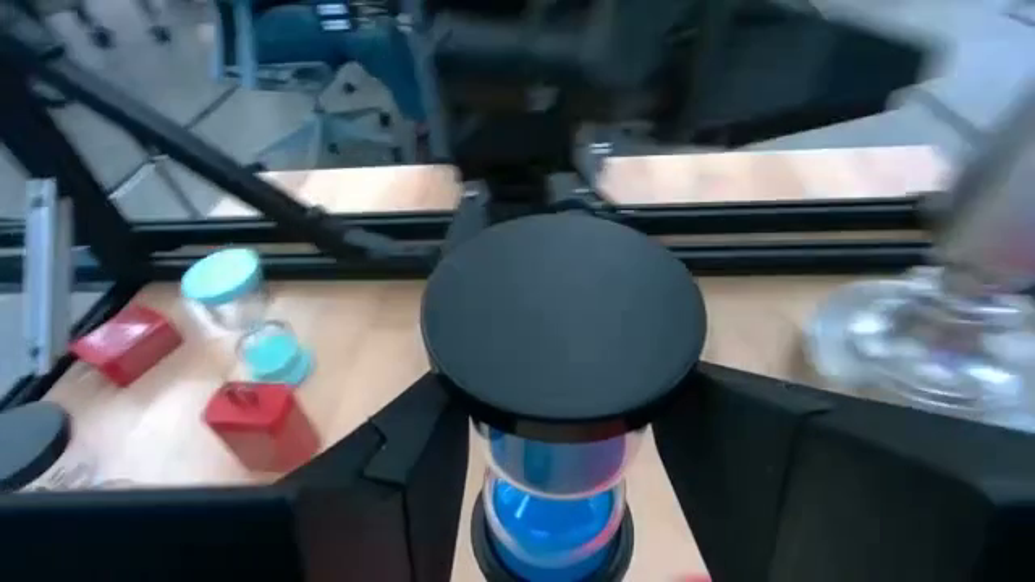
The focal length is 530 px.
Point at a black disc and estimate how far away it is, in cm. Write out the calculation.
Location: (561, 309)
Opposite edges: (422, 327), (705, 327)
Span in the image = 705 - 422 = 283 px
Actual span ≈ 4.5 cm
Depth = focal length × actual span / span in the image = 530 × 4.5 / 283 = 8.4 cm
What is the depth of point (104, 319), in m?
0.460
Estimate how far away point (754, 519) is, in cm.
6.6
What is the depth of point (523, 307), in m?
0.085
